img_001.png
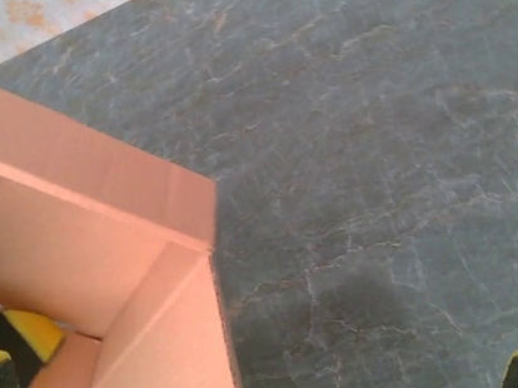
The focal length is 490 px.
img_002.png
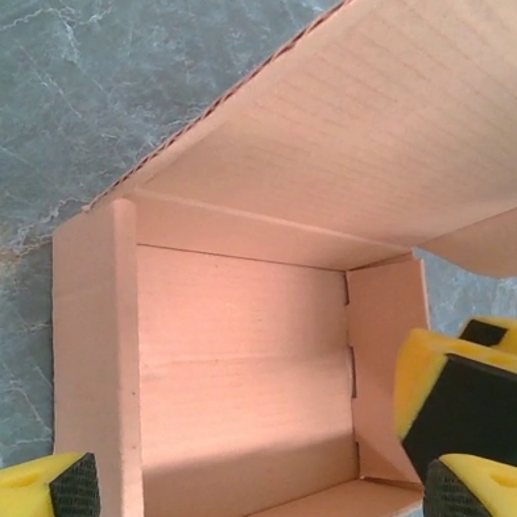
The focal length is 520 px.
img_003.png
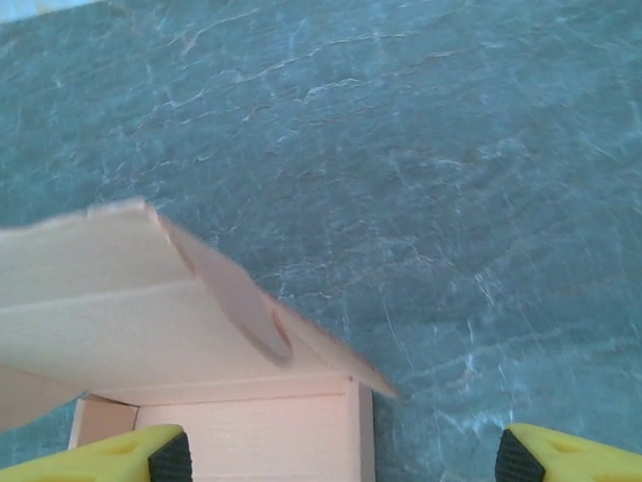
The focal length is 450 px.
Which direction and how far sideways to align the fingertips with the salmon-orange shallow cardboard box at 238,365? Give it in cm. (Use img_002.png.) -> Something like 1.0 centimeters left.
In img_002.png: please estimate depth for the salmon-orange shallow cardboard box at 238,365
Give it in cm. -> I'd say 20.2 centimeters.
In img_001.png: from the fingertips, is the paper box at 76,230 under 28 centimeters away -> yes
